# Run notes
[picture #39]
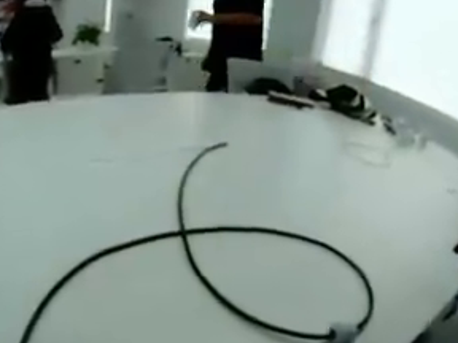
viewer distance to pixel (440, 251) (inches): 21.1
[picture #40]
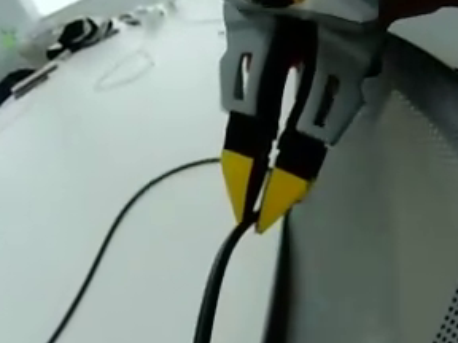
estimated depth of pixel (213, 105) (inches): 24.4
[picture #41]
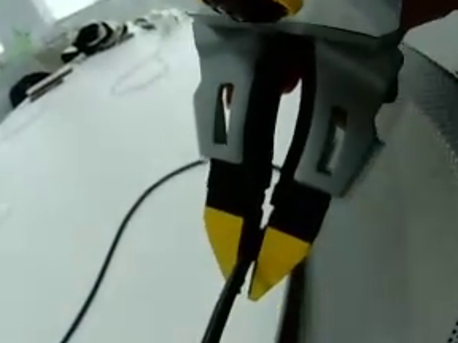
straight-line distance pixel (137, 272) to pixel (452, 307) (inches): 14.1
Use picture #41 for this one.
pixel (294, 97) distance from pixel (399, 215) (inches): 12.4
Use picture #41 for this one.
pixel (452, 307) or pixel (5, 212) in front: pixel (452, 307)
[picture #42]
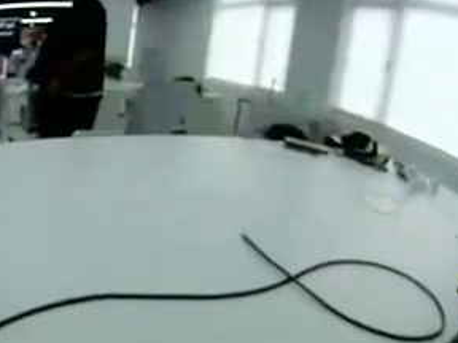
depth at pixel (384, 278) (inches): 22.3
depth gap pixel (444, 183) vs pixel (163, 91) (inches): 16.9
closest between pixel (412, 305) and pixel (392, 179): pixel (412, 305)
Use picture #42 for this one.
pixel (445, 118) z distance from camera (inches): 83.0
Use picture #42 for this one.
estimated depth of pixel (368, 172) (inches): 56.7
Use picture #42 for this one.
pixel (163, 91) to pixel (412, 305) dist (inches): 58.5
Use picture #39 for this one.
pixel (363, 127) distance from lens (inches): 55.7
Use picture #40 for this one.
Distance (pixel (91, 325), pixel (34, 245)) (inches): 8.0
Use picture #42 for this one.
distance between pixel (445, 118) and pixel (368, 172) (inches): 49.9
